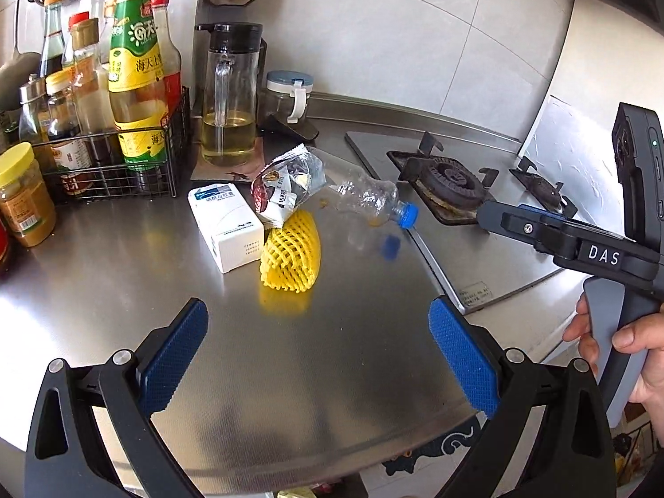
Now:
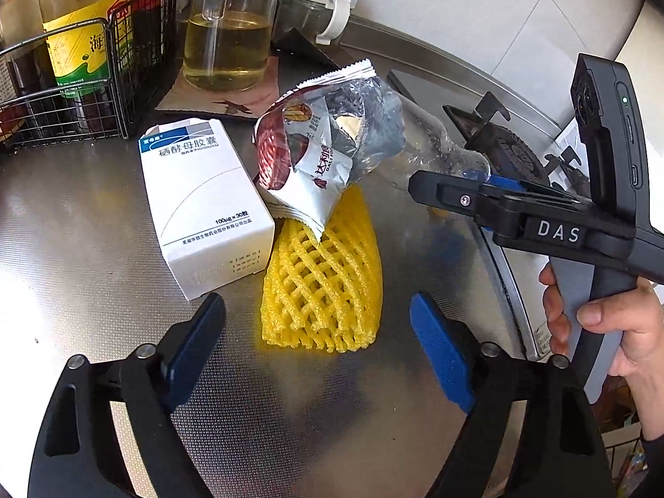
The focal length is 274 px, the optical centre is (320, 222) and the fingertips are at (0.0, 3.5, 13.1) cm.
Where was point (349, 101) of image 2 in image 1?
[300, 166]
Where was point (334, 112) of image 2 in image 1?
[292, 173]
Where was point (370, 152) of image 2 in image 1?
[312, 191]
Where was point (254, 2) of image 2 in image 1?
[242, 103]
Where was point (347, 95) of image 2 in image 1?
[298, 163]
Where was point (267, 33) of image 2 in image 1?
[253, 125]
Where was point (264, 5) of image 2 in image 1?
[248, 104]
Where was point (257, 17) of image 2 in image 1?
[245, 114]
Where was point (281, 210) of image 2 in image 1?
[266, 221]
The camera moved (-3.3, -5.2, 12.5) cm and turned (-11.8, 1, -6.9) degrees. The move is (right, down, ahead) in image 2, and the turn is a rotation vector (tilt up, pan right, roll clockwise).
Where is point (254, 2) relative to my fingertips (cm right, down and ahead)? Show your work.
Match in image 1: (242, 103)
Lens distortion: too large to triangulate
Estimated depth ≈ 15.3 cm
Right of the camera ≈ -5.0 cm
Down from the camera ≈ -16.7 cm
Offset = (right, down, depth) - fingertips = (-5.0, -16.7, 15.3) - (0.0, 3.5, 13.1) = (-5.0, -20.2, 2.2) cm
Would the fingertips close on that exact spot? no
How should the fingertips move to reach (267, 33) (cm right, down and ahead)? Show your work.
Match in image 1: (253, 125)
Lens distortion: too large to triangulate
Estimated depth ≈ 18.7 cm
Right of the camera ≈ -4.4 cm
Down from the camera ≈ -16.0 cm
Offset = (right, down, depth) - fingertips = (-4.4, -16.0, 18.7) - (0.0, 3.5, 13.1) = (-4.4, -19.5, 5.6) cm
Would the fingertips close on that exact spot? no
